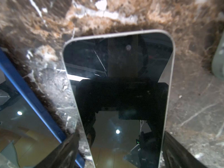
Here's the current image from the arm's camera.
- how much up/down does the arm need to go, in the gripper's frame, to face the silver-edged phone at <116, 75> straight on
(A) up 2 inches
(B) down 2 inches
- A
